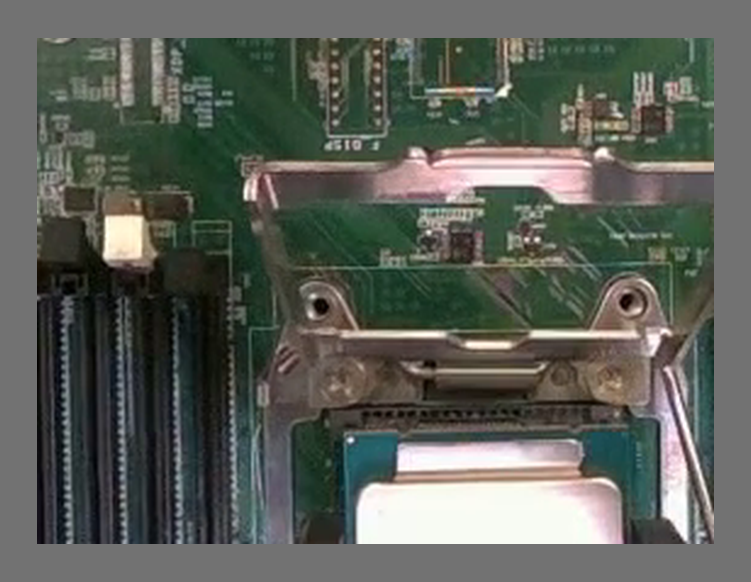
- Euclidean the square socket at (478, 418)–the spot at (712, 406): 4.4 cm
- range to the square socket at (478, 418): 16.1 cm
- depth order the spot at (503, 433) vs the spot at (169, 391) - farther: the spot at (169, 391)
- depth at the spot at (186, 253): 15.8 cm
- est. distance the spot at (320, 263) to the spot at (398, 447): 4.3 cm
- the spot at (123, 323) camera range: 17.4 cm
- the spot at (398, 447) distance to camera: 14.6 cm
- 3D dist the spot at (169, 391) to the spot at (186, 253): 3.0 cm
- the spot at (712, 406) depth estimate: 17.0 cm
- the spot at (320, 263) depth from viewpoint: 17.4 cm
